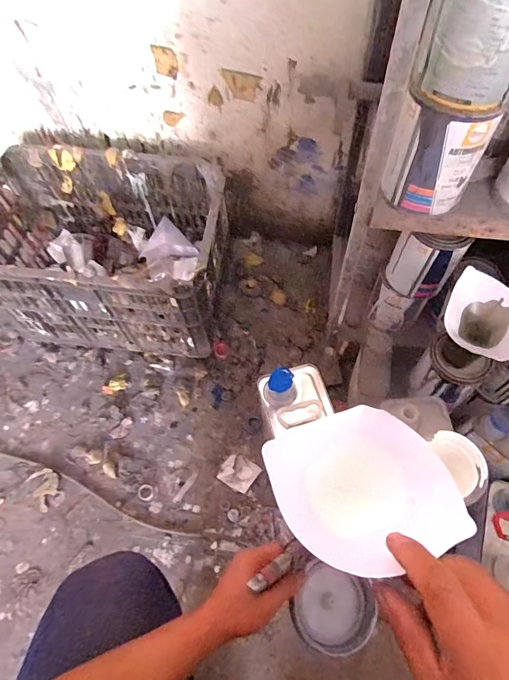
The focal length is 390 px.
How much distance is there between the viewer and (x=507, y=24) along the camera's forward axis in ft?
1.129

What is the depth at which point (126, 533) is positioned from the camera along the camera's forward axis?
0.746 meters

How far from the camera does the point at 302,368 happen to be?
0.644m

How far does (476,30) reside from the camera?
360mm

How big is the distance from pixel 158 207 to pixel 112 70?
10.25 inches

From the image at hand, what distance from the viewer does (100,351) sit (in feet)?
3.106

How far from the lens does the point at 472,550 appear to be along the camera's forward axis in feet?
1.956

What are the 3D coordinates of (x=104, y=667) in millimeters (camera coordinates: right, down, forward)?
(-130, 287, 331)

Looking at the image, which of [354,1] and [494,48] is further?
[354,1]

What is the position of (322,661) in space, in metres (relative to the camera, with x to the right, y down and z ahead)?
(0.118, 0.560, 0.636)

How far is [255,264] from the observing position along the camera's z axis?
109.4 centimetres

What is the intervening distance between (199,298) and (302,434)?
0.499m

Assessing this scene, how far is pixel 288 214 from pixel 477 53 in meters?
0.669

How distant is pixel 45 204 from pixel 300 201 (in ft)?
2.002

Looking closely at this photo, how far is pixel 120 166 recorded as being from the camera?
89.3cm

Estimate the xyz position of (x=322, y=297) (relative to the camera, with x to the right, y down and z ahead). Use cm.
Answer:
(17.6, -10.2, 100.3)

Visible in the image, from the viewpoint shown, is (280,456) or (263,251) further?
(263,251)

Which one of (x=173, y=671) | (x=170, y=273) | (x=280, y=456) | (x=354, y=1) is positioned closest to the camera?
(x=280, y=456)

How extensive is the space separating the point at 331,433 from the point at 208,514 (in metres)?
0.577

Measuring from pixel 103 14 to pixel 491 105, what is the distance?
0.695 meters

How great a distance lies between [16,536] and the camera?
2.456 ft

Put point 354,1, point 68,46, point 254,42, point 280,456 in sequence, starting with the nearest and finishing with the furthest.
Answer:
point 280,456, point 354,1, point 254,42, point 68,46

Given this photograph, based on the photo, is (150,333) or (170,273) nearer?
(150,333)
